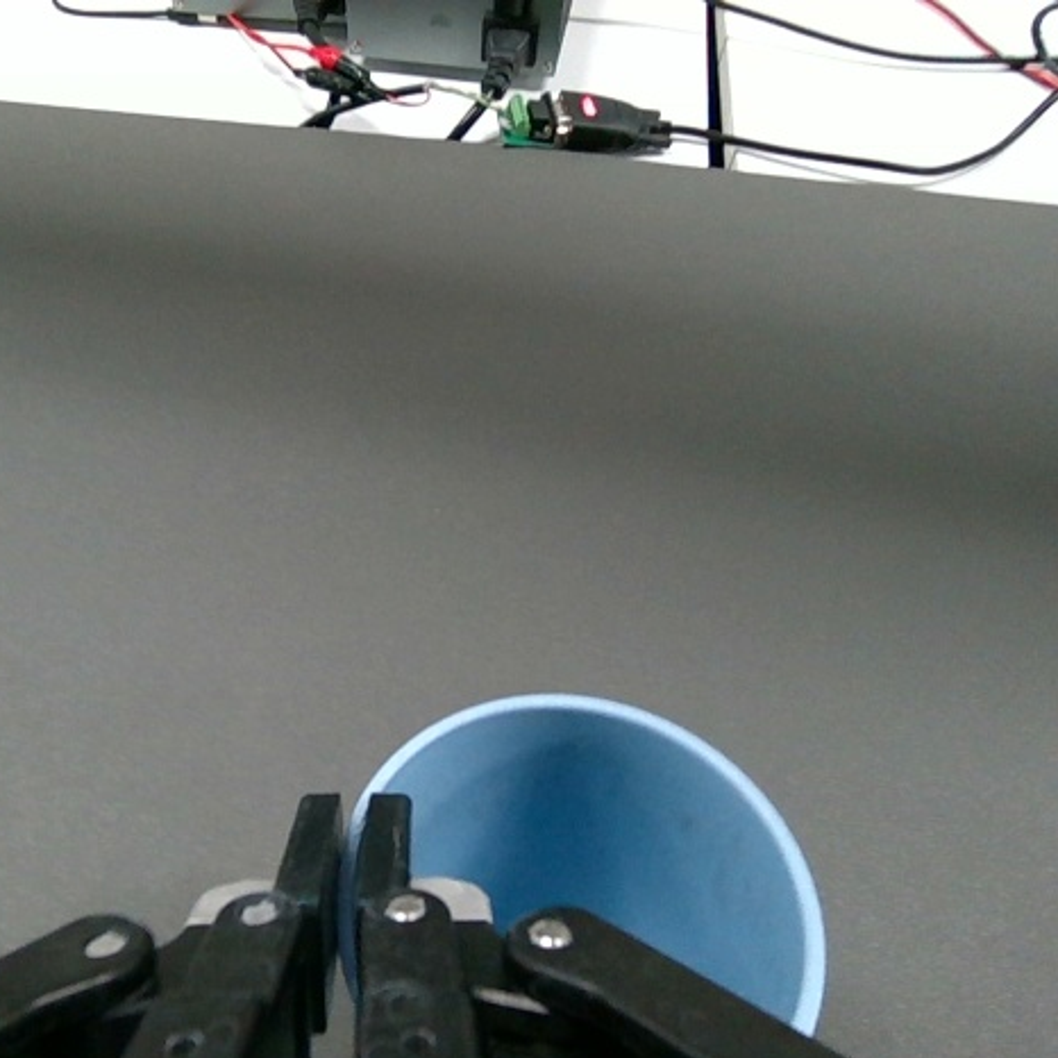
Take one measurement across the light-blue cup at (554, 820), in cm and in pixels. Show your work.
Physical span ≈ 7.6 cm
Edge pixels: (383, 769), (816, 899)
Span in pixels = √((816 - 383)² + (899 - 769)²) = 452 px
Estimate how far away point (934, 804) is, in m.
0.259
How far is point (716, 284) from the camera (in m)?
0.387
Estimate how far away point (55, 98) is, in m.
0.487
